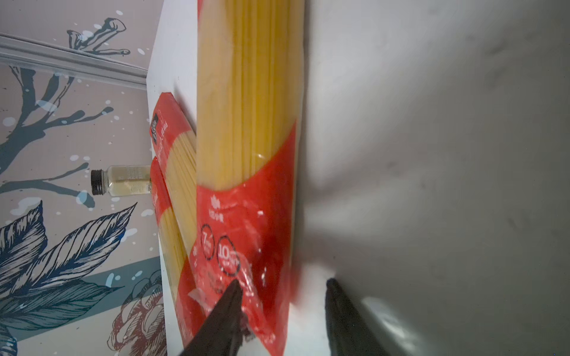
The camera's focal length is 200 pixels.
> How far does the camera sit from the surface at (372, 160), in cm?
7.9
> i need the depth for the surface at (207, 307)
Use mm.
137
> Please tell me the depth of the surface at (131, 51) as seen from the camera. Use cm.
47.4
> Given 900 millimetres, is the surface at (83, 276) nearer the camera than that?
yes
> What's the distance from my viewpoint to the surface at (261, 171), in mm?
95
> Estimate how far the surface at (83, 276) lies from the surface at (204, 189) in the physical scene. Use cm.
56.1
